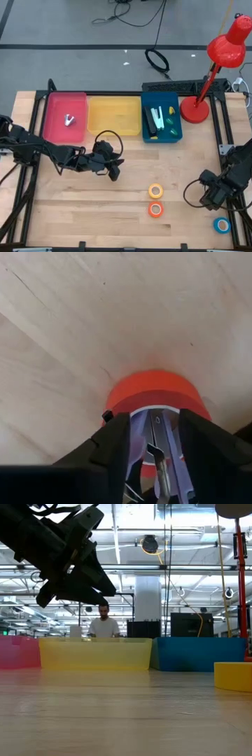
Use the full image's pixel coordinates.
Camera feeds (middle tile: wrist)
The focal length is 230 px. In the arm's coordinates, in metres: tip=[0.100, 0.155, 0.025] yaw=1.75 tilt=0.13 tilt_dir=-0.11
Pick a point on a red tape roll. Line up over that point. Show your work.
Red tape roll: pixel (152, 392)
Spot straight below the gripper: (152, 411)
Gap right in the image ≈ -0.001 m
Gap up in the image ≈ 0.008 m
Image right, in the arm's axes = (cos(yaw), sin(yaw)) = (cos(1.75), sin(1.75)) = (-0.178, 0.984)
Image up, in the arm's axes = (-sin(yaw), cos(yaw)) = (-0.984, -0.178)
Move = gap right × image right + gap up × image up = -0.001 × (-0.178, 0.984) + 0.008 × (-0.984, -0.178) = (-0.008, -0.002) m
Goal = tip + move = (0.100, 0.155) + (-0.008, -0.002) = (0.092, 0.153) m
Length of the move = √((-0.008)² + (-0.002)²) = 0.008 m
Already lined up (within 0.02 m)? 0.008 < 0.02, so yes
